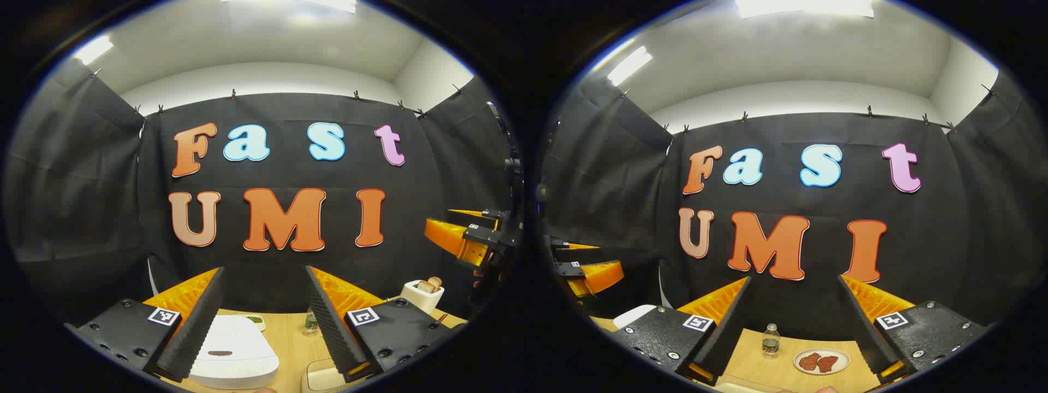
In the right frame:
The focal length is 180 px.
how far away is the surface at (736, 199) from the camera in this shot
Answer in cm. Leave out the unit.
80.6
What's the camera's distance to the surface at (897, 193) (cm)? Leave out the unit.
64.0
How much distance lies between the surface at (897, 193) and the surface at (878, 265), point to point (cm)? Leave out the unit.
34.9
How far back from the lens is the surface at (673, 213) (cm)? Leave out the unit.
86.6
Please compute the straight-line distance between the surface at (795, 132) and the surface at (673, 213). Answer in cm. Leave out the unit.
86.0
what is distance of the surface at (878, 265) to the camera
Answer in cm. Leave out the unit.
57.7
